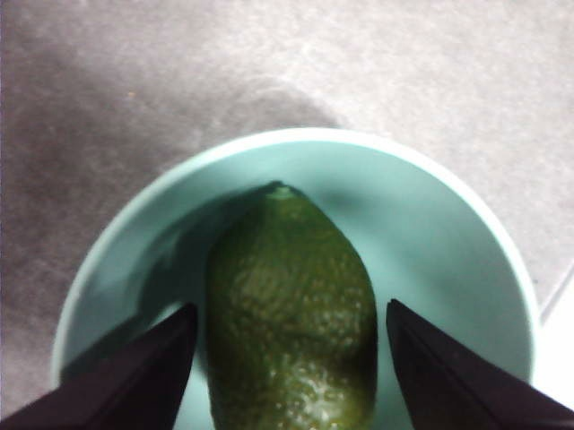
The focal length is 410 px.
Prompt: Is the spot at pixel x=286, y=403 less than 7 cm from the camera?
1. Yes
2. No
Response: 2

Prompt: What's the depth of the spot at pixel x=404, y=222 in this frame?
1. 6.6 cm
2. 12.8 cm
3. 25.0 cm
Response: 2

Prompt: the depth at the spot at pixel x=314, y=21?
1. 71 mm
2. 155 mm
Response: 2

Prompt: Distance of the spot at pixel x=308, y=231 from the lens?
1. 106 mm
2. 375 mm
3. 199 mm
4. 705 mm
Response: 1

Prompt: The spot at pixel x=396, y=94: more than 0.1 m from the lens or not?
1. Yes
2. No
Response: 1

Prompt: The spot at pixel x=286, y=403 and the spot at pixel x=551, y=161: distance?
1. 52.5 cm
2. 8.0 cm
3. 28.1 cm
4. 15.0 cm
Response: 4

